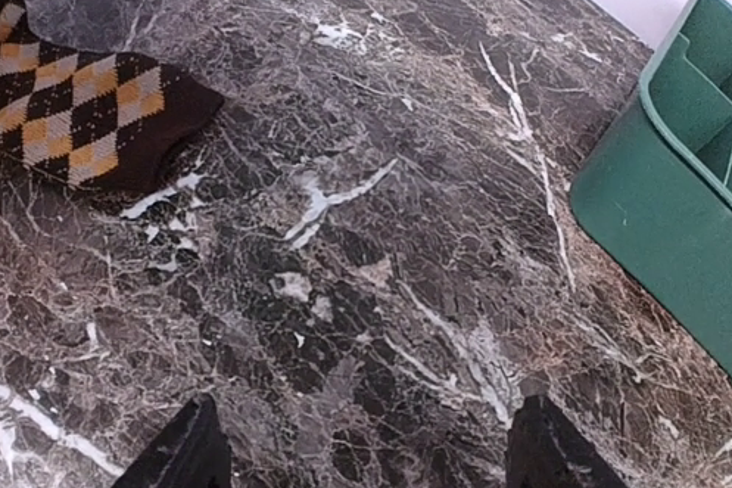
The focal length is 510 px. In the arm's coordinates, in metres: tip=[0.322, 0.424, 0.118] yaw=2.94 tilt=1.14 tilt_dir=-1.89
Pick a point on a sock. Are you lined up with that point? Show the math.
Sock: pixel (90, 120)
Going straight down, the gripper lands at: (300, 471)
Error right in the image ≈ -0.111 m
Error up in the image ≈ 0.141 m
Image right, in the arm's axes = (cos(yaw), sin(yaw)) = (cos(2.94), sin(2.94)) = (-0.980, 0.200)
Image up, in the arm's axes = (-sin(yaw), cos(yaw)) = (-0.200, -0.980)
Move = error right · image right + error up · image up = -0.111 · (-0.980, 0.200) + 0.141 · (-0.200, -0.980) = (0.081, -0.160) m
New position = tip + move = (0.322, 0.424) + (0.081, -0.160) = (0.403, 0.264) m
Length of the move = √(0.081² + (-0.160)²) = 0.179 m
Lined up (within 0.02 m)? 0.179 ≥ 0.02, so no
